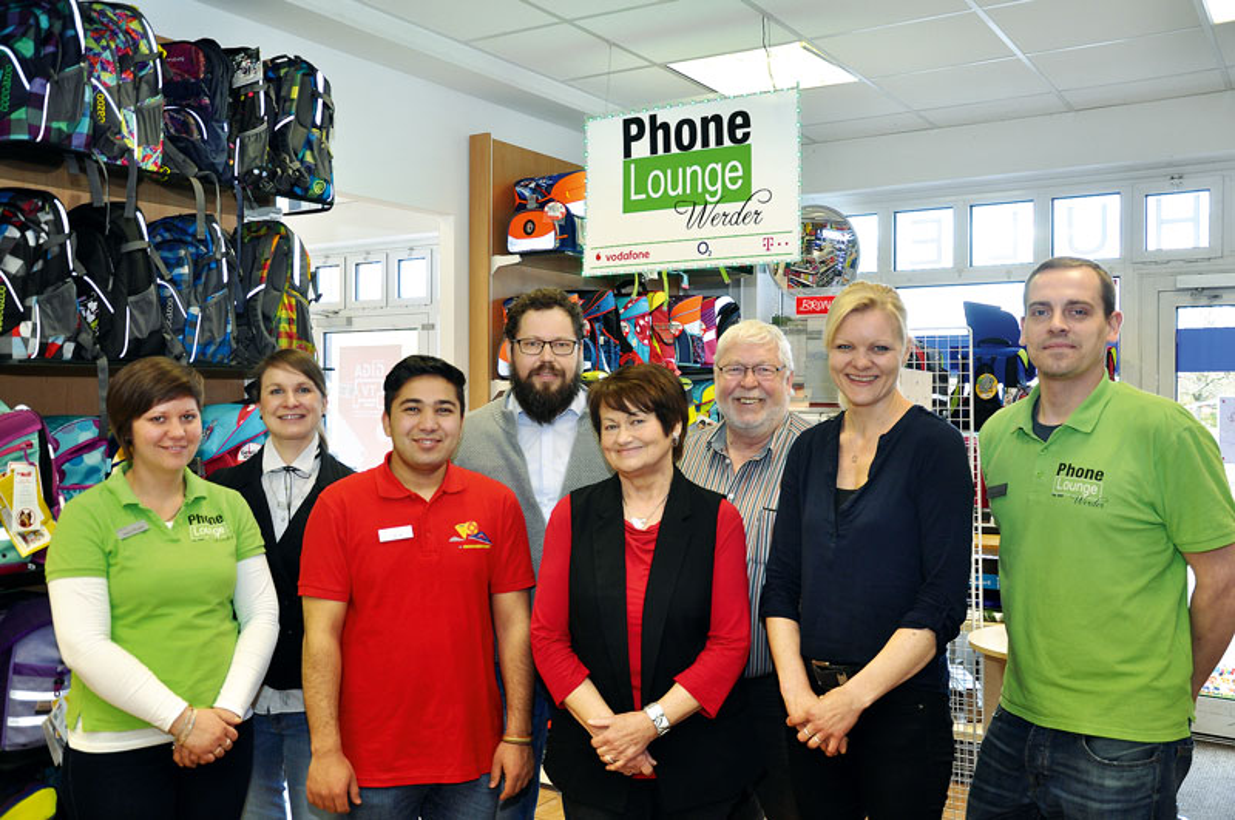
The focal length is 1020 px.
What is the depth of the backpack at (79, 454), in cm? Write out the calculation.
Opposite edges: (64, 416), (64, 502)
True span ≈ 25.2 cm
Apparent span = 502 - 416 = 86 px
Depth = focal length · true span / apparent span = 1020 · 25.2 / 86 = 298.9 cm
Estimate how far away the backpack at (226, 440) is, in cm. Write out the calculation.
Opposite edges: (209, 405), (209, 477)
True span ≈ 24.0 cm
Apparent span = 477 - 405 = 72 px
Depth = focal length · true span / apparent span = 1020 · 24.0 / 72 = 340.0 cm
